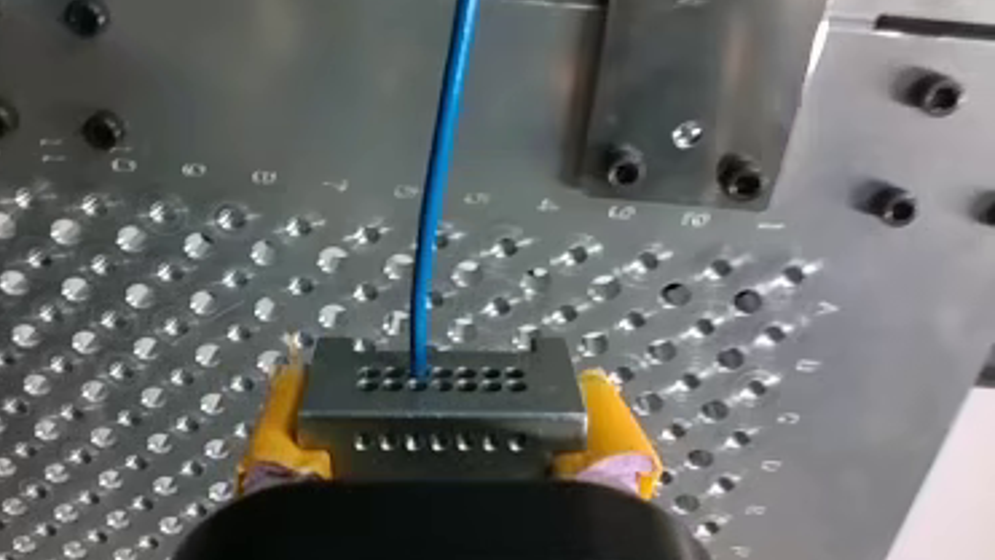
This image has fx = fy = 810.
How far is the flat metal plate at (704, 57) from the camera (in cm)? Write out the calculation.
Real size ≈ 4.9 cm
Opposite edges: (601, 41), (800, 83)
Size in the image = √((800 − 601)² + (83 − 41)²) = 203 px
Depth = focal length × real size ÷ size in the image = 810 × 4.9 ÷ 203 = 19.6 cm
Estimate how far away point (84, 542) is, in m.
0.311
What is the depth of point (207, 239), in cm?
23.9
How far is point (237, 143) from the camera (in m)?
0.222
